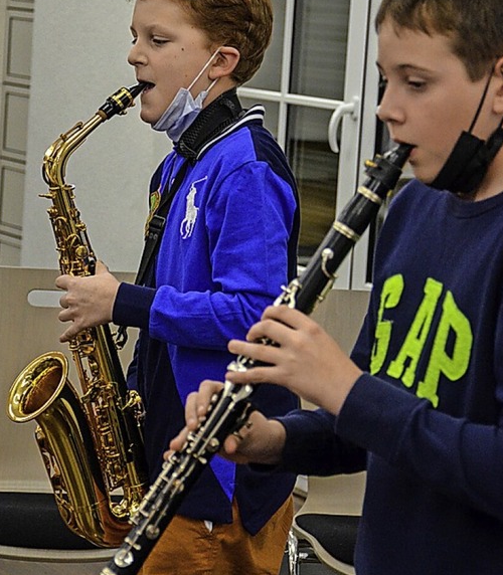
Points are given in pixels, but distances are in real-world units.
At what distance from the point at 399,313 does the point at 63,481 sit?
1231 mm

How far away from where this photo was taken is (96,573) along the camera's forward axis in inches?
150

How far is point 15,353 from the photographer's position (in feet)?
9.57

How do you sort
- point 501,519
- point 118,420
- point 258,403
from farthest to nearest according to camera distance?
1. point 118,420
2. point 258,403
3. point 501,519

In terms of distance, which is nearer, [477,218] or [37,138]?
[477,218]

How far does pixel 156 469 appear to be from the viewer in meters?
2.11

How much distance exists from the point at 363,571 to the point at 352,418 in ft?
0.72

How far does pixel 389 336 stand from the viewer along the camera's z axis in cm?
139

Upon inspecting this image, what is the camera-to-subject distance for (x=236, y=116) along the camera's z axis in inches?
80.9

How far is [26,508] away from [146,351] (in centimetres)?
71

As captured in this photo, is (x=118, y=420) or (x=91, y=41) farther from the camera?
(x=91, y=41)

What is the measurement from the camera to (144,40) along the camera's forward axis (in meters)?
2.06

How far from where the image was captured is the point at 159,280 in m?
2.06

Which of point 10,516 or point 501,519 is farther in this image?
point 10,516

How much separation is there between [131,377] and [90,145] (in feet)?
9.97

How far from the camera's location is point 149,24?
2.04 m

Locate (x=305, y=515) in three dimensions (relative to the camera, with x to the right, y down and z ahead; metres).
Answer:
(0.11, 0.47, 2.75)

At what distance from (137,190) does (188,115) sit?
119 inches

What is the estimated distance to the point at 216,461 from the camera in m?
1.94

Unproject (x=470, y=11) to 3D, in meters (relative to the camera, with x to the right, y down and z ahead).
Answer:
(0.21, -0.26, 1.25)

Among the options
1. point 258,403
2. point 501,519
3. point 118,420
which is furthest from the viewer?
point 118,420

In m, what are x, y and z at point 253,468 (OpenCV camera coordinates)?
(0.00, 0.20, 1.48)

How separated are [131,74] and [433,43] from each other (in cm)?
383
